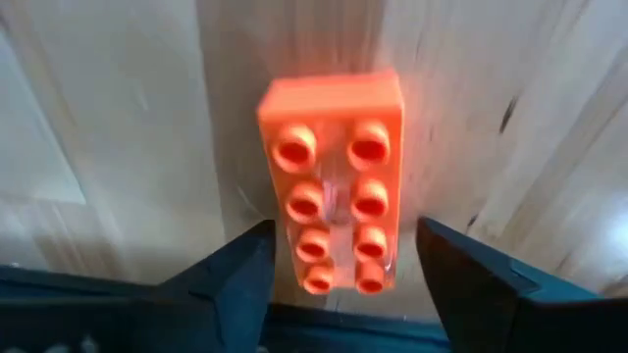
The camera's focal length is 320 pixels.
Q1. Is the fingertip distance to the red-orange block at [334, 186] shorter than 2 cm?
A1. No.

